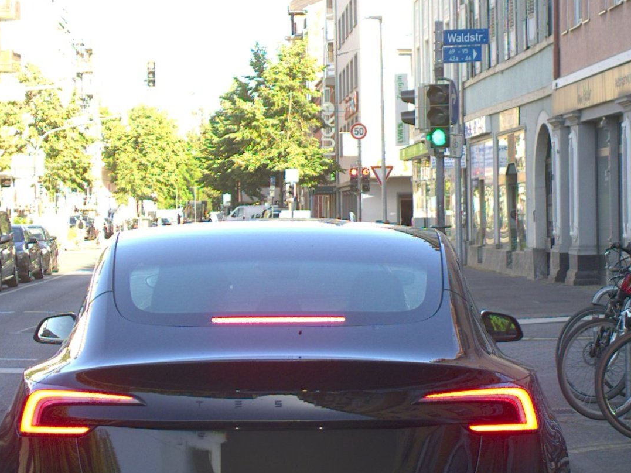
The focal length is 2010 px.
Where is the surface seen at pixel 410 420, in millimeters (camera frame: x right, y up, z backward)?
(267, -513, -5654)

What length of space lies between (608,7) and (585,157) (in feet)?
12.5

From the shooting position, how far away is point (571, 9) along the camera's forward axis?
132ft

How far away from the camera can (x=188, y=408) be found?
568 cm

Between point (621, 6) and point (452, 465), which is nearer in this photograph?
point (452, 465)

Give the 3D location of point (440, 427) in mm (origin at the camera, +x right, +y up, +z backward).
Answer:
(355, -541, -5721)

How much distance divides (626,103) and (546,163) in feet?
30.4

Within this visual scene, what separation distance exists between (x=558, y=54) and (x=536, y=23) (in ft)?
9.88

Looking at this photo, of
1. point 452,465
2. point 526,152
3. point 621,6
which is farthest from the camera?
point 526,152

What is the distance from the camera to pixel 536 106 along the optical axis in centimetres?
4487

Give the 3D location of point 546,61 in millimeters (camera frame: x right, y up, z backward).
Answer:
(4992, 3755, -43433)

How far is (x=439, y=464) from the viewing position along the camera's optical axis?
5.72m

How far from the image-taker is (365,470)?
572cm

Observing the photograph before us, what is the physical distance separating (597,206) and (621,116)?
2709 mm

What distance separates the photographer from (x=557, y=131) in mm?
42465

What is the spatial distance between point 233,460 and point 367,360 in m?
0.48

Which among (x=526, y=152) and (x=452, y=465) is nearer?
(x=452, y=465)

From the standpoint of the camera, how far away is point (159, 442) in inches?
228

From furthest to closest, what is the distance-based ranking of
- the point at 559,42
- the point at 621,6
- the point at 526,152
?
the point at 526,152 > the point at 559,42 > the point at 621,6

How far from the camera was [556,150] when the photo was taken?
4287 cm

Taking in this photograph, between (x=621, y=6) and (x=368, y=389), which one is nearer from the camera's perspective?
(x=368, y=389)

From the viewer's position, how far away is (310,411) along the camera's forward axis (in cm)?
551

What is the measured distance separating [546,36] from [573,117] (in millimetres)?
4116
